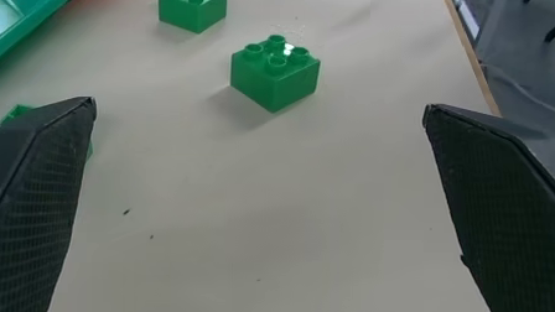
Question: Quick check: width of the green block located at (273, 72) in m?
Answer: around 0.040 meters

